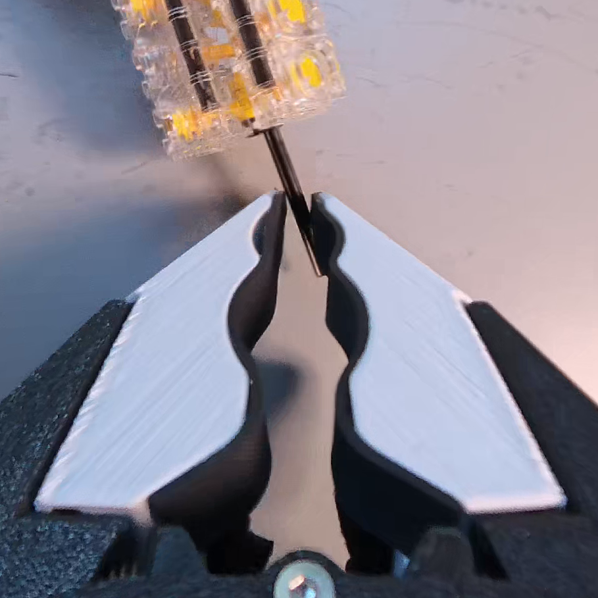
**What's the range from the camera to the point at (98, 39), in millimeters? Digits only.**
164

**What's the range from the camera to the point at (102, 225), in millimeters? Digits only.**
156

**What's the range from the camera to the point at (478, 206), in millimeters? Digits only.**
178

